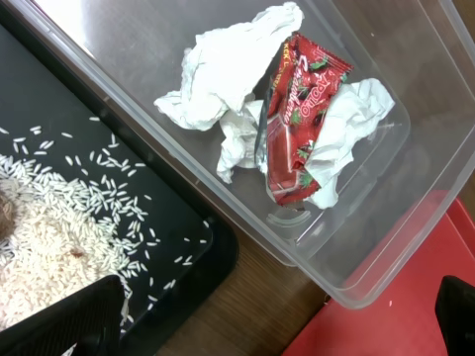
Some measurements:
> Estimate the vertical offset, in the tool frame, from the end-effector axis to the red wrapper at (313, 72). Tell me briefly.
Shift 0.038 m up.
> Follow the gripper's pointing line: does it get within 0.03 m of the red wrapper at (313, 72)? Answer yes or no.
no
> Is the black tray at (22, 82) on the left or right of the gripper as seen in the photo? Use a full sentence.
To center on the black tray at (22, 82), the arm must translate left.
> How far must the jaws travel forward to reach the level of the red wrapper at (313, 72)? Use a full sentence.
The forward offset of the red wrapper at (313, 72) from the gripper's fingertips along the gripper's pointing direction is 0.181 m.
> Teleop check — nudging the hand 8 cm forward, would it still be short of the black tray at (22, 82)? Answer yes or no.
yes
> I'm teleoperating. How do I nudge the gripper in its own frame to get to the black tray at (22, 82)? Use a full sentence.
The gripper should go 0.166 m left, 0.039 m up and 0.137 m forward.
